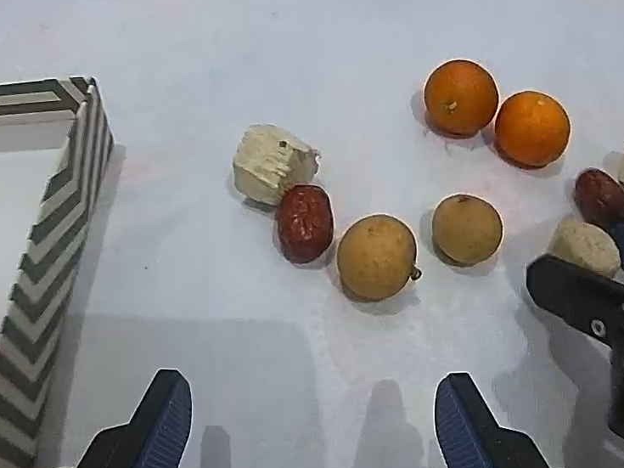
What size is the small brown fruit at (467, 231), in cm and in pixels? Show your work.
True span ≈ 2.5 cm
Opposite edges: (467, 194), (467, 265)
Span in the image = 265 - 194 = 71 px
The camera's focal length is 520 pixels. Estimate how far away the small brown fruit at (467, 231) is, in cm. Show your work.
Distance from the camera = focal length · true span / span in the image = 520 · 2.5 / 71 = 18.3 cm
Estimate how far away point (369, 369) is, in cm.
16.2
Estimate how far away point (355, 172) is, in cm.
20.7
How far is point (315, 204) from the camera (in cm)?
17.8
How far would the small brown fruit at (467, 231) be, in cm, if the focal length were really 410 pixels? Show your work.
Distance from the camera = focal length · true span / span in the image = 410 · 2.5 / 71 = 14.4 cm
